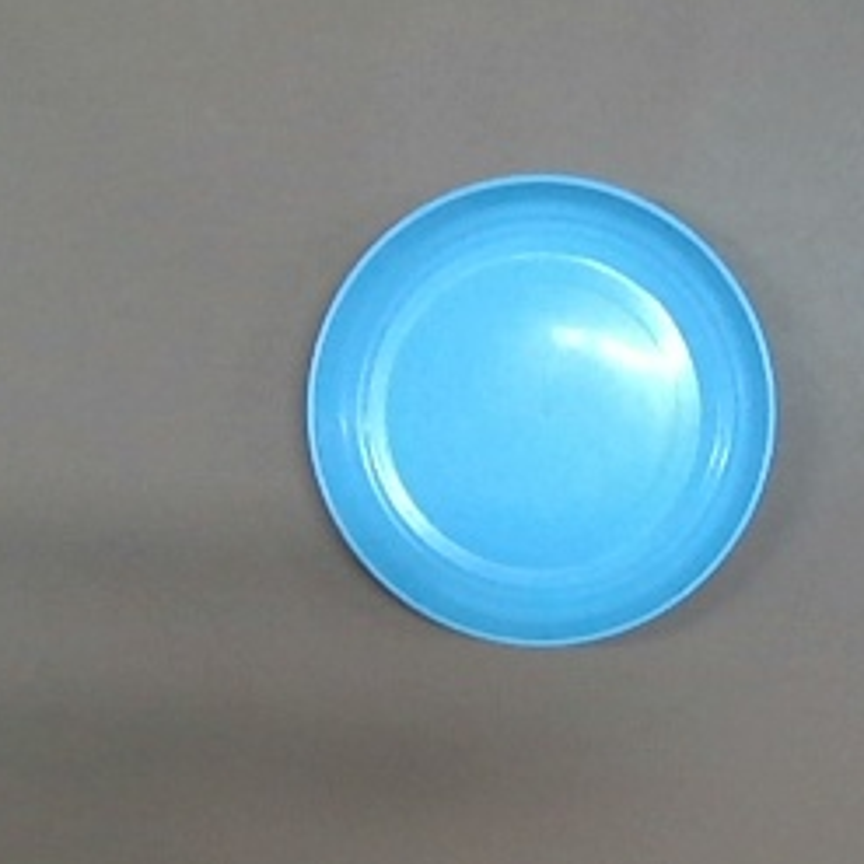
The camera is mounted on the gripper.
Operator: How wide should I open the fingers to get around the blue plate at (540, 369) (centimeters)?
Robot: 19.6
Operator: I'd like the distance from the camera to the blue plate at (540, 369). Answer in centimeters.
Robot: 58.5
